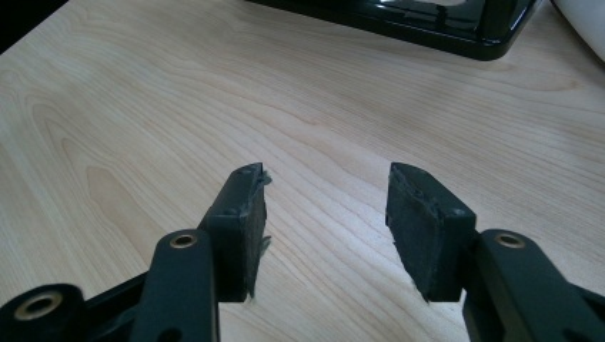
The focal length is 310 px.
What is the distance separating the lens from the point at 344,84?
0.730 ft

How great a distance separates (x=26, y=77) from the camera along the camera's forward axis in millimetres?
367

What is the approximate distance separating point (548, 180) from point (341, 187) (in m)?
0.10

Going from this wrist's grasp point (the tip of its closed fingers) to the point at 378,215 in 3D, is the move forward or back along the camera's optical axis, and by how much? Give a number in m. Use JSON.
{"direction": "forward", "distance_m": 0.058}

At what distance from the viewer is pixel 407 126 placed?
0.19 metres

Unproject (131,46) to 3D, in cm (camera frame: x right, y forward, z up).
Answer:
(-18.3, 33.3, 13.5)

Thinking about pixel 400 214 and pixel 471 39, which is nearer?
pixel 400 214

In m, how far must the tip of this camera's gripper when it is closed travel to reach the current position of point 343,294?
0.07

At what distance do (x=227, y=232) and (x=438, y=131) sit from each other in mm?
155

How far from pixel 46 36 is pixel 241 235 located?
504mm

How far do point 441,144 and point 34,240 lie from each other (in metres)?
0.30

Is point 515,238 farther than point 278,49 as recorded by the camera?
No

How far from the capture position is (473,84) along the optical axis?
0.19 metres

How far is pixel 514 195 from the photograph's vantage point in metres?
0.16

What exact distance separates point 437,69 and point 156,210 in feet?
0.70

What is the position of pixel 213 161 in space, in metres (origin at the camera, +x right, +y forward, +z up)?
(-0.063, 0.222, 0.006)

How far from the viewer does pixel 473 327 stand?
2.62 inches

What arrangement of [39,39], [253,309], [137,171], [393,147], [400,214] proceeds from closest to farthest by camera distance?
[400,214]
[253,309]
[393,147]
[137,171]
[39,39]

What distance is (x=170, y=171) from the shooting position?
0.23 metres

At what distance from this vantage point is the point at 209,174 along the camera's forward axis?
21.8cm

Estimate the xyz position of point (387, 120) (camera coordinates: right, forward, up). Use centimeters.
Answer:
(5.5, 19.8, 3.2)

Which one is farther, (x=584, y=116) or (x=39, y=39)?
(x=39, y=39)

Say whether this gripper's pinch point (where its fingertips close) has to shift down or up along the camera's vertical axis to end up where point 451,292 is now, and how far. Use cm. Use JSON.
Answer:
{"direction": "down", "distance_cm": 2.4}

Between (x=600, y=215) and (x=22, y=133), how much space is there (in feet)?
1.50

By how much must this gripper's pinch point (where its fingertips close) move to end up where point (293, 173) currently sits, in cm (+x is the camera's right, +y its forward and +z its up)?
(-1.4, 8.6, 0.5)

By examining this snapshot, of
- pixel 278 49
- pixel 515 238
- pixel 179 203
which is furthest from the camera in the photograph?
pixel 278 49

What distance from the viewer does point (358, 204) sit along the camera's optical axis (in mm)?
176
